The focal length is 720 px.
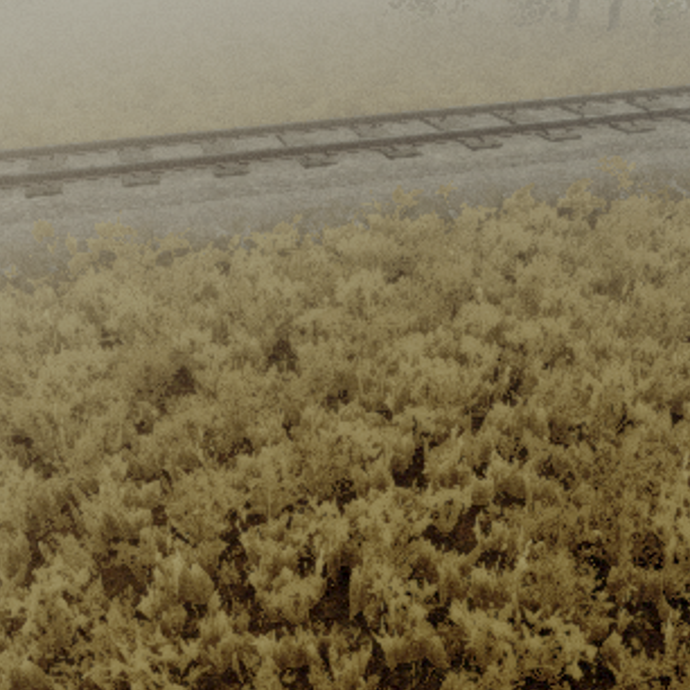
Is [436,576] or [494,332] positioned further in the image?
[494,332]

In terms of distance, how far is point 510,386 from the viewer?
7197mm

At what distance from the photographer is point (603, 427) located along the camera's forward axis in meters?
6.32

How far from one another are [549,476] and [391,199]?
5610mm

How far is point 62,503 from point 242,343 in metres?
2.46

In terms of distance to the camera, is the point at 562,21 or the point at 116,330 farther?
the point at 562,21

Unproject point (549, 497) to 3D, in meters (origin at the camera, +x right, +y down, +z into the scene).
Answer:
(1.55, 1.18, 5.65)

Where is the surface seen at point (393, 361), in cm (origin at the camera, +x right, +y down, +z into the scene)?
(45, 18, 703)

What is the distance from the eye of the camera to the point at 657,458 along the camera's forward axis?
231 inches

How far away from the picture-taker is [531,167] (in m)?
11.6

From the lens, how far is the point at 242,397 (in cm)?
615

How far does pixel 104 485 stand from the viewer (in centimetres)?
533

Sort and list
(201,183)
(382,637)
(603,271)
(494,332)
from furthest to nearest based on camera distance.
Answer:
1. (201,183)
2. (603,271)
3. (494,332)
4. (382,637)

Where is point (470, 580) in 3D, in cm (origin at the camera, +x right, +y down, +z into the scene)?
(78, 151, 463)

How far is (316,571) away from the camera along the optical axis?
472cm

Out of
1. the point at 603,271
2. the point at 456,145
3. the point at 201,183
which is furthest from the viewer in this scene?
the point at 456,145

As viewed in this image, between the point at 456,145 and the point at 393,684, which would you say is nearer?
the point at 393,684

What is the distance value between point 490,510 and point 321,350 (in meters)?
2.29

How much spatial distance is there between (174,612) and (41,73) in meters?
21.8

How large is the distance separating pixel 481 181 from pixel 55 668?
9.04 meters

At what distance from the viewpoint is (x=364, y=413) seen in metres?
6.49

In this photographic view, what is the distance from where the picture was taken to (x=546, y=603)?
14.9 feet

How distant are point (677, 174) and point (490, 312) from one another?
18.9 feet
